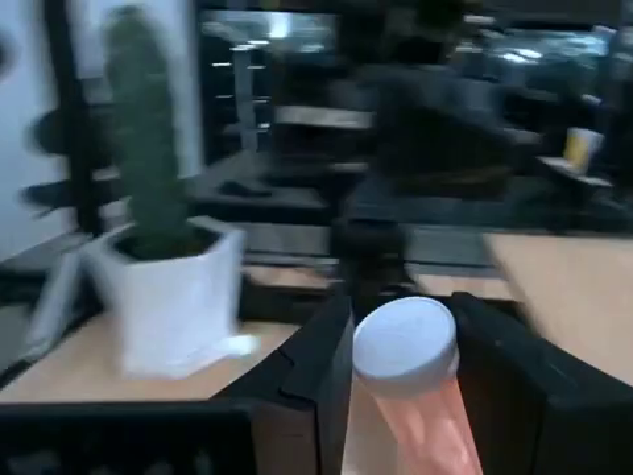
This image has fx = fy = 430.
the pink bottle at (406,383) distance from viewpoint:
8.8 cm
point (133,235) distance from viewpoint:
44.2 cm
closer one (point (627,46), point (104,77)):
point (104,77)
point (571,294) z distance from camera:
32.7 cm
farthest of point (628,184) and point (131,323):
point (628,184)
